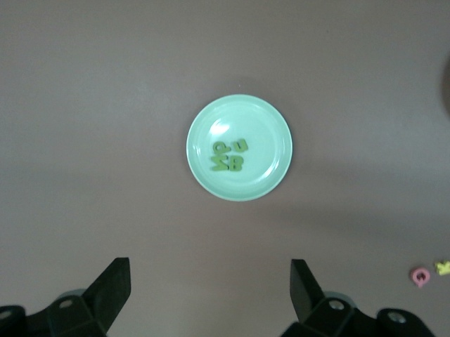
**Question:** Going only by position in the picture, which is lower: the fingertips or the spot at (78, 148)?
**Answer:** In the picture, the fingertips appear lower than the spot at (78, 148).

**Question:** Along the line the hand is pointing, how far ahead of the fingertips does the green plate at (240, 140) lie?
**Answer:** I'd say 37.5 cm.

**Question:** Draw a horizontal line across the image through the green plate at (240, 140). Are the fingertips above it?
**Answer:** Nope.

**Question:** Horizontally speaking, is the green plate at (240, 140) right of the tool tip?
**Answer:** Yep.

